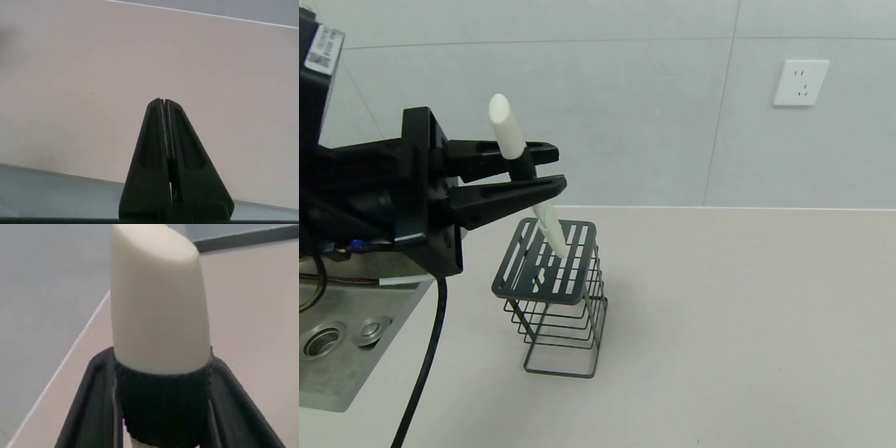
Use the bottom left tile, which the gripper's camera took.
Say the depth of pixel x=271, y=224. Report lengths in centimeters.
234.5 cm
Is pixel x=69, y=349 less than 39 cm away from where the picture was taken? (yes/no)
no
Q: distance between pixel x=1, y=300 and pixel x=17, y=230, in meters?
0.138 m
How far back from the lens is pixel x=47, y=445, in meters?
0.669 m
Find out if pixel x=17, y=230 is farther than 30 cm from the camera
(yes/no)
yes
